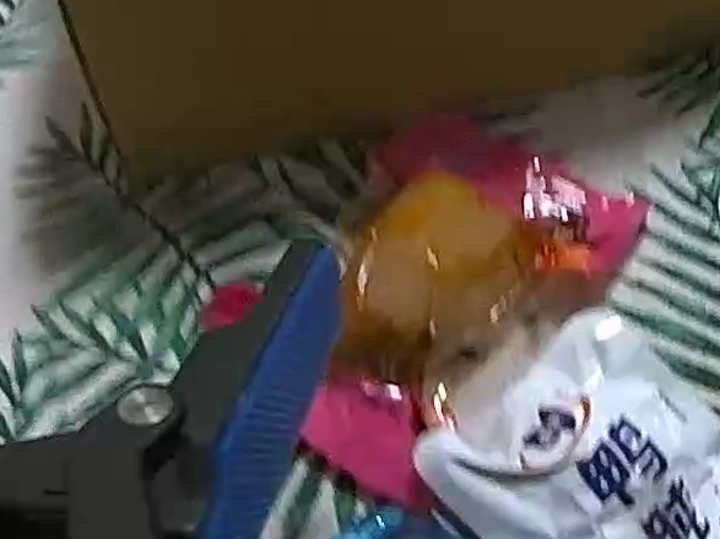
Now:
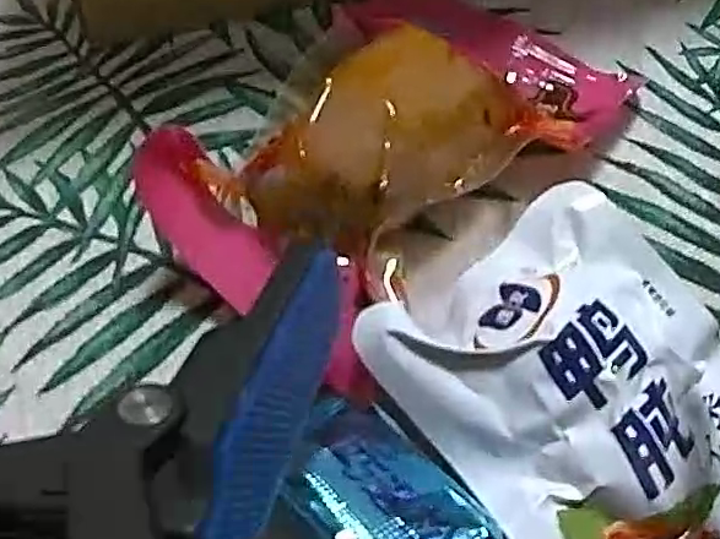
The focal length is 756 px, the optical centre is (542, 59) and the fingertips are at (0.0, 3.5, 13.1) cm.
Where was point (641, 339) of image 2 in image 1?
[662, 447]
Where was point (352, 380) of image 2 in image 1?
[412, 492]
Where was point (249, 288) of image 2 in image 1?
[316, 419]
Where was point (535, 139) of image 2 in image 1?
[556, 268]
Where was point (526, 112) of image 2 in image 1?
[546, 243]
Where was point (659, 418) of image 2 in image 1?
[680, 512]
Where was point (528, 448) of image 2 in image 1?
out of view
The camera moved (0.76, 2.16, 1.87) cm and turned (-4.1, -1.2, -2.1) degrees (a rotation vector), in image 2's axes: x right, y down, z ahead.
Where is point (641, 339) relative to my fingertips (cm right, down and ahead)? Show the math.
Same point in image 1: (662, 447)
Lens distortion: too large to triangulate
Depth ≈ 12.6 cm
Right of the camera ≈ 1.8 cm
Down from the camera ≈ 5.0 cm
From the fingertips = (right, down, depth) − fingertips = (1.8, 5.0, 12.6) − (0.0, 3.5, 13.1) = (1.8, 1.5, -0.5) cm
Would the fingertips close on that exact spot? maybe
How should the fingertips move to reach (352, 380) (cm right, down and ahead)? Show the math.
Same point in image 1: (412, 492)
Lens distortion: large, but it has little effect on this depth
With the camera's turn undone = (412, 492) rotated by (4.1, 1.2, 2.1) degrees = (419, 417)
Parallax in x = 419 − 352 = 67 px
Pixels from centre = 419 − 542 = -123 px
Depth = (focal length × move right − pixels from centre × move ahead) ÷ parallax = (756 × 0.76 − (-123) × 1.87) ÷ 67 = (574.56 − (-230.01)) ÷ 67 = 804.57 ÷ 67 = 12.0 cm
Right of the camera ≈ -3.3 cm
Down from the camera ≈ 5.6 cm
From the fingertips = (right, down, depth) − fingertips = (-3.3, 5.6, 12.0) − (0.0, 3.5, 13.1) = (-3.3, 2.1, -1.1) cm
Would the fingertips close on that exact spot? maybe
